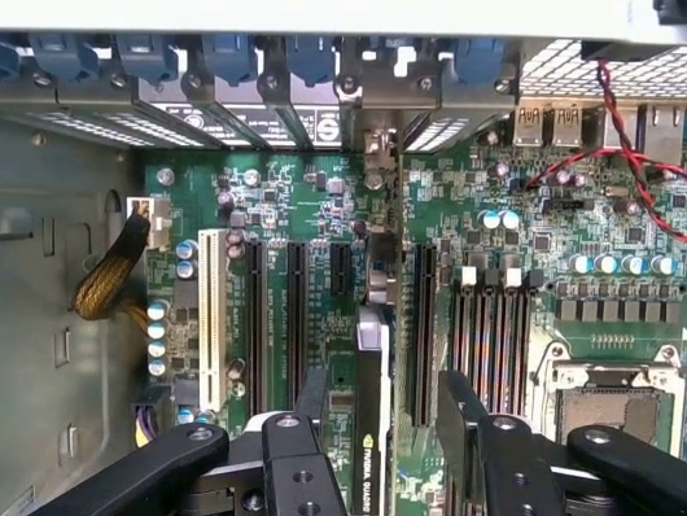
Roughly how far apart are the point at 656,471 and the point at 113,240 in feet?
0.713

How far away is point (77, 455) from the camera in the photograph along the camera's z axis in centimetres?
20.4

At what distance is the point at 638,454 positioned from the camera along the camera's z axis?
97 millimetres

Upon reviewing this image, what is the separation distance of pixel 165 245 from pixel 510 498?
0.658 feet

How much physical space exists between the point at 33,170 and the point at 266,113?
0.084m

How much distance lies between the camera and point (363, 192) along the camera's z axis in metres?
0.246

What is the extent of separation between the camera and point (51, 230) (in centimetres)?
18.2

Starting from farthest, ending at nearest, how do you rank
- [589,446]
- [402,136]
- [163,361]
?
[163,361]
[402,136]
[589,446]

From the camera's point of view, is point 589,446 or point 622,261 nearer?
point 589,446

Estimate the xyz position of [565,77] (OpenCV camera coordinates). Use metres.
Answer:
(0.078, -0.063, 0.177)

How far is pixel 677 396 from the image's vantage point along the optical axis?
0.253m

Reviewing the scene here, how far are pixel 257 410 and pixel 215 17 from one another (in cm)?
19.9

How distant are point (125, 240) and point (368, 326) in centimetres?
9.5

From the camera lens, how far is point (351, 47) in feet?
0.435

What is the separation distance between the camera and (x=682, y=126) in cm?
21.5

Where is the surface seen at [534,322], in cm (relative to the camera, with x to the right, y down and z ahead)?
(9.4, 3.2, 25.1)

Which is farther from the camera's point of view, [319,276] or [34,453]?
[319,276]

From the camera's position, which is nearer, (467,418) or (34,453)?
(467,418)

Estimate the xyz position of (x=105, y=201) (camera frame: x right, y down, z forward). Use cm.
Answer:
(-10.4, -2.5, 22.2)

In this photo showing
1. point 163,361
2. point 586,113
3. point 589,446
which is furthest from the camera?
point 163,361

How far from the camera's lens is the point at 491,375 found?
0.252m

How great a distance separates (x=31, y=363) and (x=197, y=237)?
9.4cm

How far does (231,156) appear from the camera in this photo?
24.5cm
